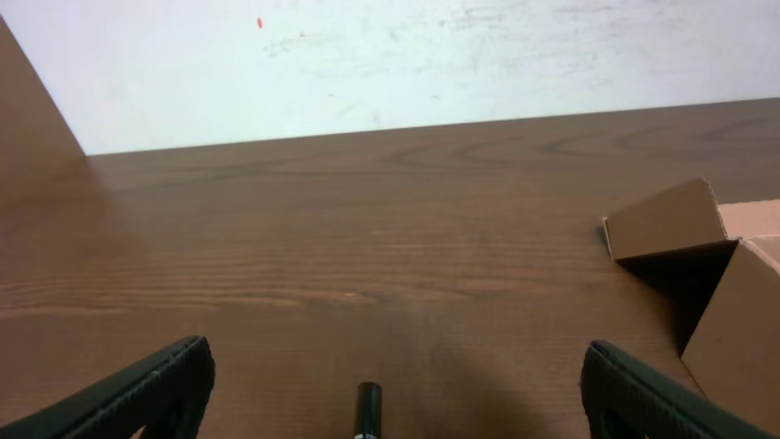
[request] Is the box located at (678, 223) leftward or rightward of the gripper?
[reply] Right, no doubt.
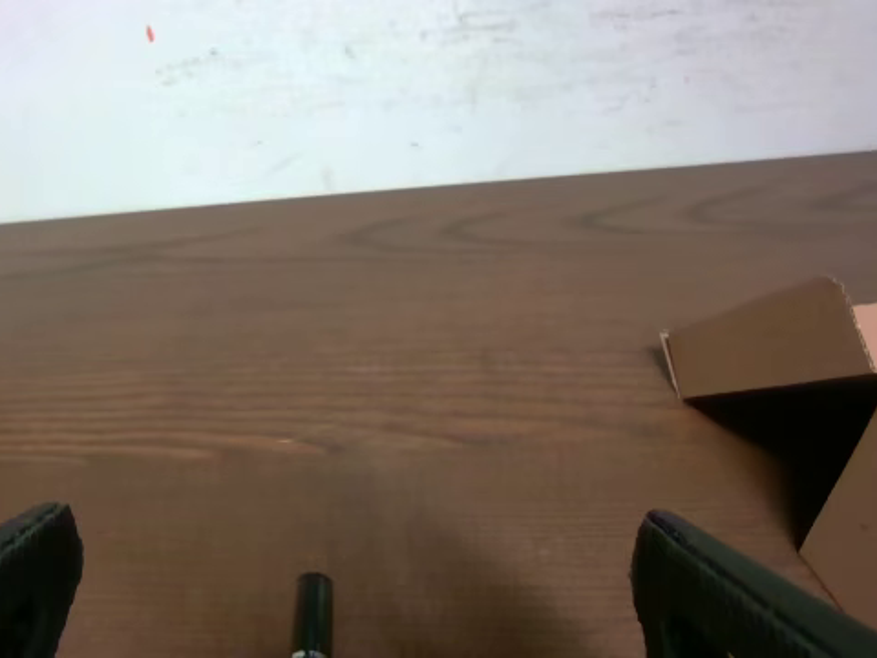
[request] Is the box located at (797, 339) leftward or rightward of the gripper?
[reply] Right, no doubt.
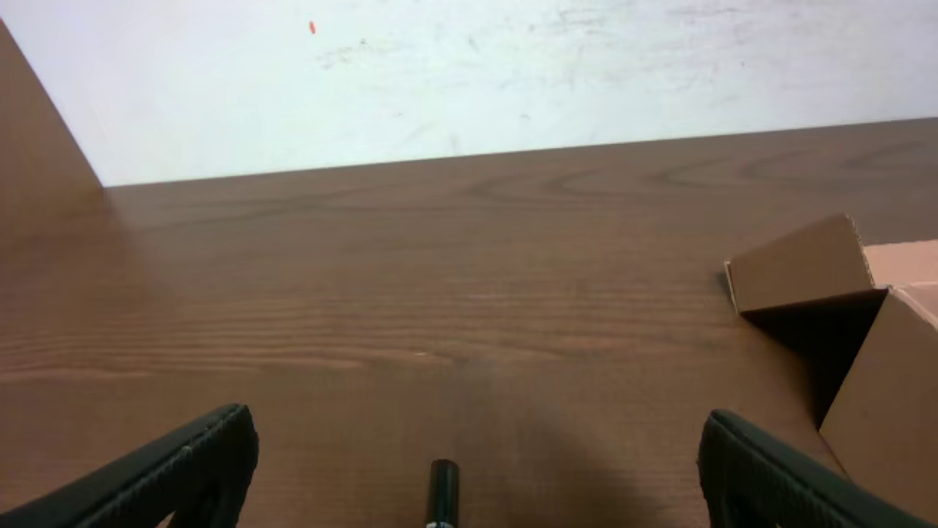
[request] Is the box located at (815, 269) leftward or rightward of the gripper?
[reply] Right, no doubt.
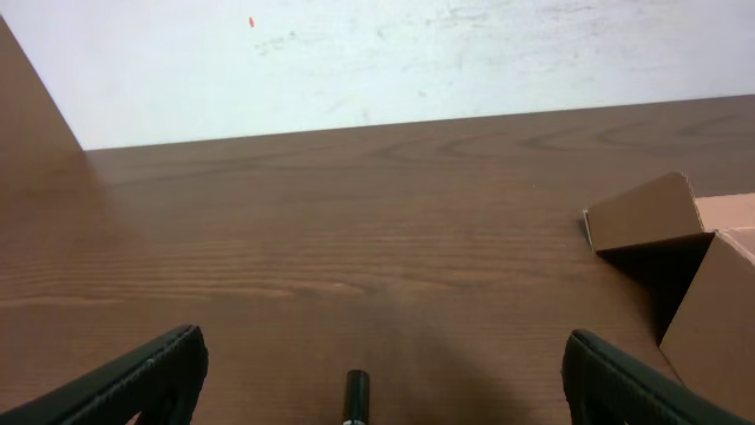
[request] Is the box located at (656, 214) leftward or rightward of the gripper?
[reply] Right, no doubt.
